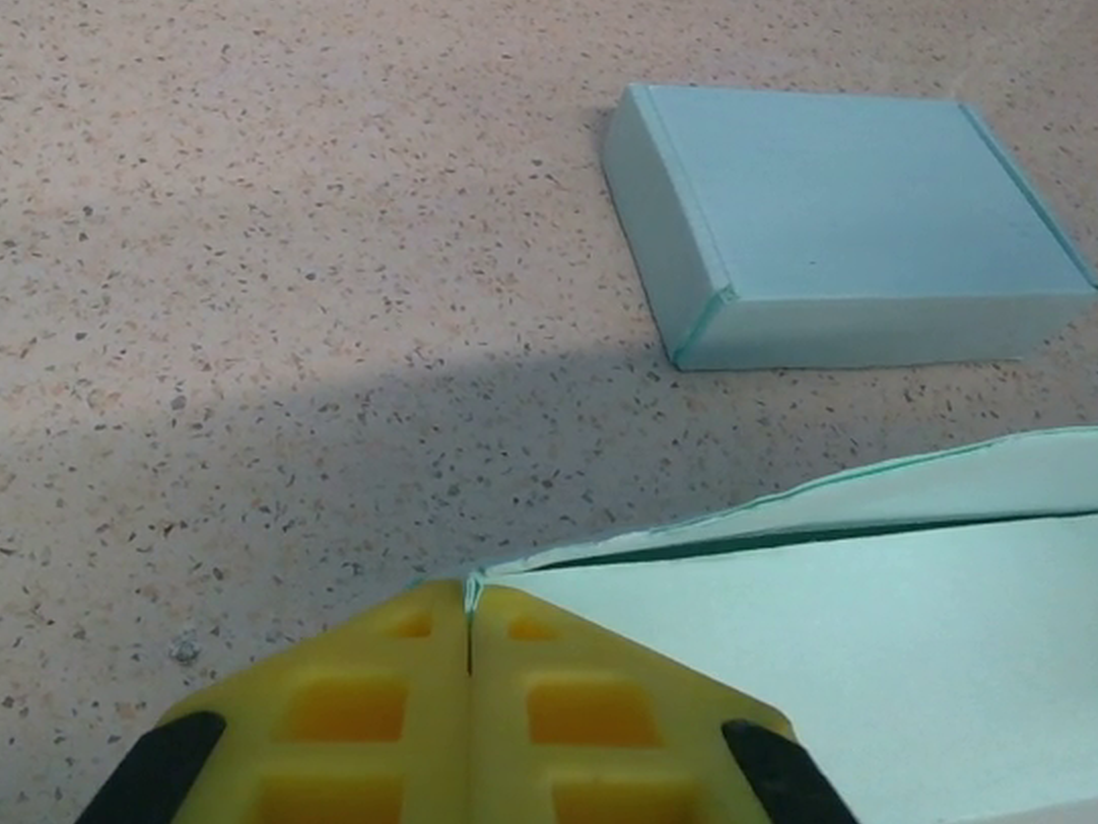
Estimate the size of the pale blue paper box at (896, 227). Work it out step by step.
Actual size ≈ 15.9 cm
Endpoints: (624, 227), (1058, 227)
Size in the image = 1058 - 624 = 434 px
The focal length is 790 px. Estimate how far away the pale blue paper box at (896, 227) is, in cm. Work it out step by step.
Distance = focal length · actual size / size in the image = 790 · 15.9 / 434 = 28.9 cm
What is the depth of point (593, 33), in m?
0.38
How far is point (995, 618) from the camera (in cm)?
14.4
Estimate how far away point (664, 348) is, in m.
0.28
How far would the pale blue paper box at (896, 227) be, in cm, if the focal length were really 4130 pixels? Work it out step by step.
Distance = focal length · actual size / size in the image = 4130 · 15.9 / 434 = 151.3 cm
